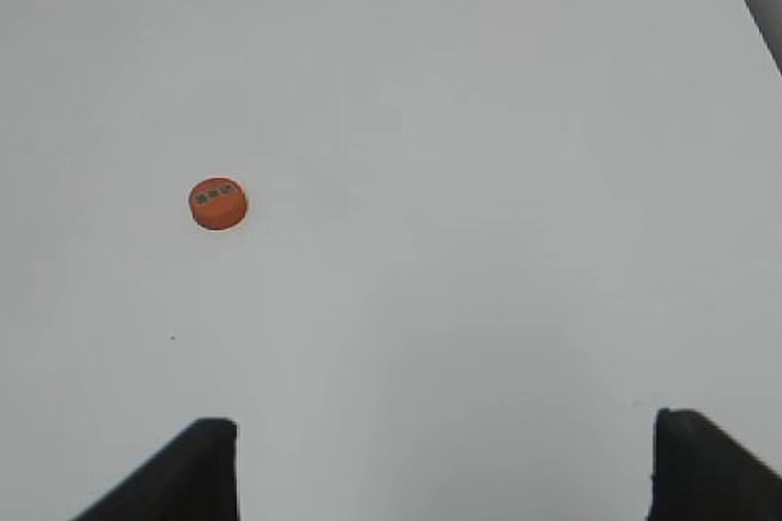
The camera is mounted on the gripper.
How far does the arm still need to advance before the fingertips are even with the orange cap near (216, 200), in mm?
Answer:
That'd be 319 mm.
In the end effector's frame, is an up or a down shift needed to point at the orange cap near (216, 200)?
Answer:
It's down in the gripper's frame.
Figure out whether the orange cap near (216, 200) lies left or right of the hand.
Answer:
left
